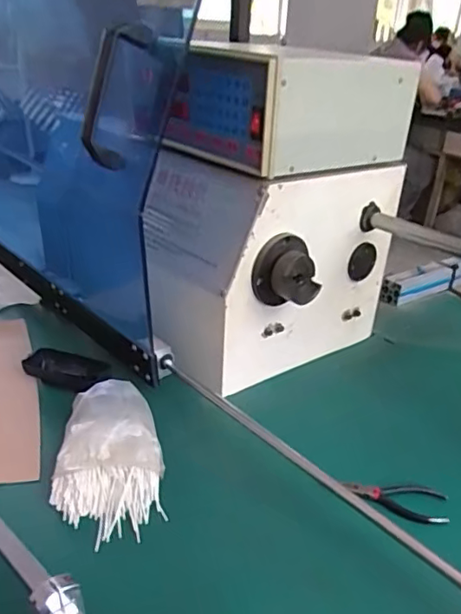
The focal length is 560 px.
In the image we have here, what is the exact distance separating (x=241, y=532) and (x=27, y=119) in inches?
95.71

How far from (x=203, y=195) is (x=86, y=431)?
315 millimetres

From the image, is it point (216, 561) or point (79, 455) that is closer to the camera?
point (216, 561)

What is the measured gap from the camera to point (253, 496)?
0.517m

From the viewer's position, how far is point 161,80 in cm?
68.6

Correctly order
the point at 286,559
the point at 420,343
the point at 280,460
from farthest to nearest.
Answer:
the point at 420,343
the point at 280,460
the point at 286,559

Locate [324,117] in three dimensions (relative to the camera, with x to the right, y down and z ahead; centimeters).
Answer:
(10.5, -20.2, 66.7)

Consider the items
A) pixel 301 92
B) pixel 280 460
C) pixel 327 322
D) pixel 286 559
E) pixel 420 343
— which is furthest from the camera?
pixel 420 343

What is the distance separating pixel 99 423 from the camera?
603 millimetres

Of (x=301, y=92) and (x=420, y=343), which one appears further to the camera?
(x=420, y=343)

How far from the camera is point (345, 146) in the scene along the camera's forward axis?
2.294 feet

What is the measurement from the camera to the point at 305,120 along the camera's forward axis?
2.142 feet

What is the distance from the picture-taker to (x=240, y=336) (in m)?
0.702

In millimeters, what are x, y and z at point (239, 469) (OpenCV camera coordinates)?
(9, 166, 546)

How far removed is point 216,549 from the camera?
19.01 inches

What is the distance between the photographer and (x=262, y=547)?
0.479 metres

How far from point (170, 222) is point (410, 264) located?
23.03 inches

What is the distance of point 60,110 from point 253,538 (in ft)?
7.626

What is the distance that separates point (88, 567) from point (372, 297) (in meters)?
0.569

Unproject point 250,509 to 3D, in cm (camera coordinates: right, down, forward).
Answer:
(1.9, 19.5, 50.7)

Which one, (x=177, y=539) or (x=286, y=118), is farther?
(x=286, y=118)

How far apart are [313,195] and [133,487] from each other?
0.398 meters

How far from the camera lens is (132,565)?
47.7 centimetres
